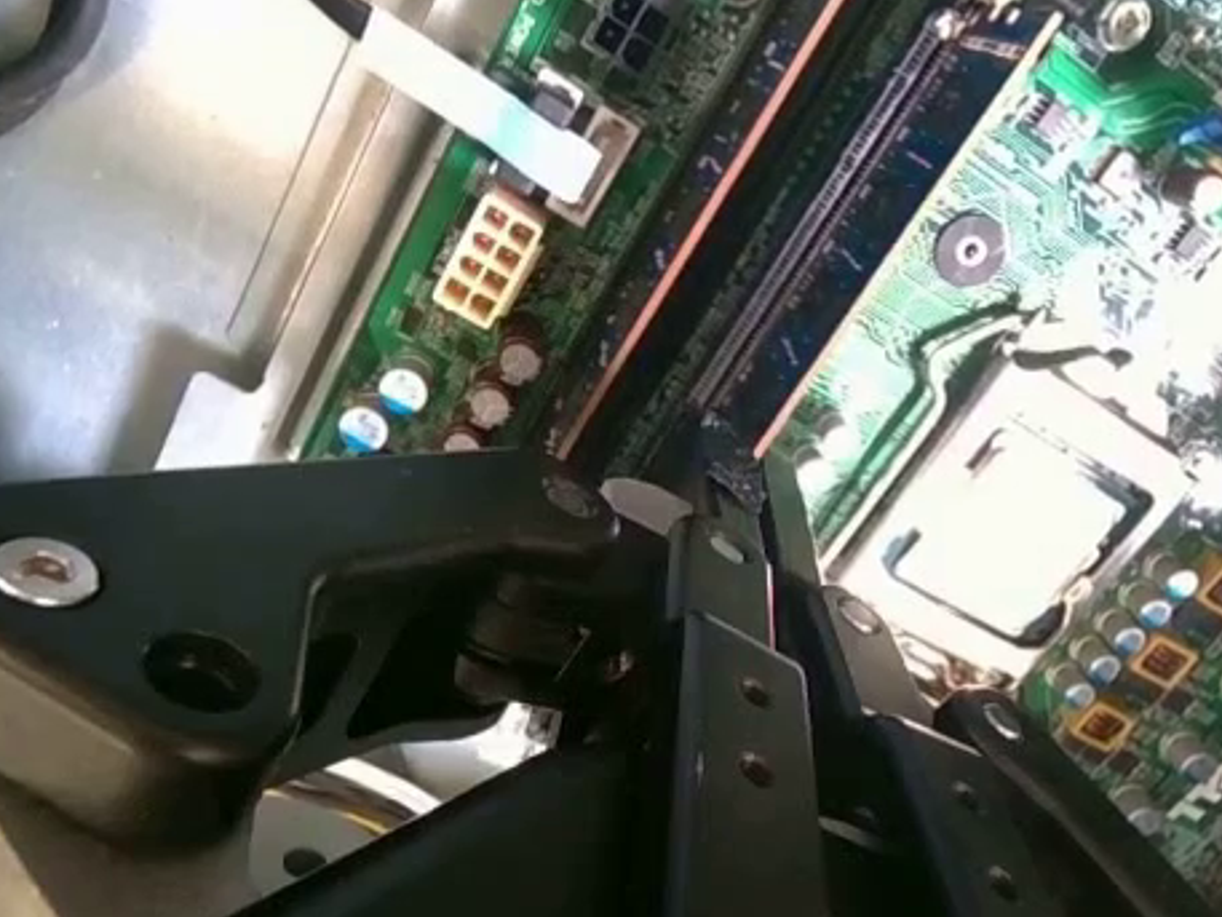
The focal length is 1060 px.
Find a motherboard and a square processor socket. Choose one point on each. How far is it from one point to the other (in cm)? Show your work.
Motherboard: pixel (1060, 223), depth ≈ 17.3 cm
Square processor socket: pixel (1038, 490), depth ≈ 19.1 cm
Gap across the image ≈ 4.3 cm
Depth gap = 19.1 − 17.3 = 1.8 cm
Total distance = √(gap across the image² + depth gap²) = √(4.3² + 1.8²) = 4.7 cm
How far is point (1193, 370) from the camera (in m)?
0.186
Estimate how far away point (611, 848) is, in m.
0.079
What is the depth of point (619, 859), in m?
0.078
